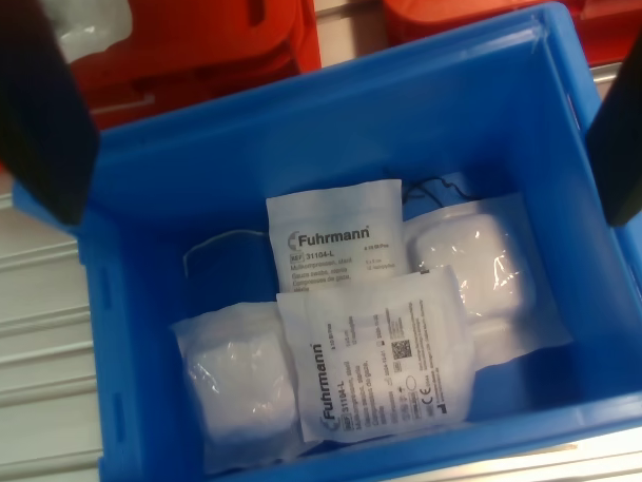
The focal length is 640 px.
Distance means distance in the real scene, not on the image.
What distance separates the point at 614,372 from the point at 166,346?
0.208 metres

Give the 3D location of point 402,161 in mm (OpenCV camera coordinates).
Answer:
(41, -40, 325)

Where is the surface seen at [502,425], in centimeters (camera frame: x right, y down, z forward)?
(5.9, 6.0, 21.2)

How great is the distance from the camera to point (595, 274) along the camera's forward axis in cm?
25.2

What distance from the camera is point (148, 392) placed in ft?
0.990

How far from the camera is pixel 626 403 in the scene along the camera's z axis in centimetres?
20.6

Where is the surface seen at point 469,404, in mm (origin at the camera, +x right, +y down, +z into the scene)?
(68, 74, 295)

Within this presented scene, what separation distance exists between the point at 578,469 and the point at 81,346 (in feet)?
0.885

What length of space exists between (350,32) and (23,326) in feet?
0.857

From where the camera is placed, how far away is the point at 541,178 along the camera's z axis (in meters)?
0.287

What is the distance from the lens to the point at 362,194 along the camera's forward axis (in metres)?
0.327

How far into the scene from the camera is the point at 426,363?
28.9 centimetres

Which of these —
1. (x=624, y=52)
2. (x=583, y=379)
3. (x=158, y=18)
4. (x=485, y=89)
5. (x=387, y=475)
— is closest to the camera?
(x=387, y=475)

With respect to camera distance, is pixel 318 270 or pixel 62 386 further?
pixel 62 386

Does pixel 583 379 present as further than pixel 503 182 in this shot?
No

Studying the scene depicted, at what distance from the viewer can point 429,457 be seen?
0.701 ft

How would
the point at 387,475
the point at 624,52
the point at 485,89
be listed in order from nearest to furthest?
the point at 387,475 → the point at 485,89 → the point at 624,52

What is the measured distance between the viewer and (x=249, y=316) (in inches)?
12.39

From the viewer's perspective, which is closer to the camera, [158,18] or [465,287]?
[465,287]

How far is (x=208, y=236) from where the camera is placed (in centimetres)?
36.7

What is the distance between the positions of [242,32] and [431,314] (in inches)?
6.39

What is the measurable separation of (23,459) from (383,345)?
0.217 m

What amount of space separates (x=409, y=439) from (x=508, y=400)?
0.119m
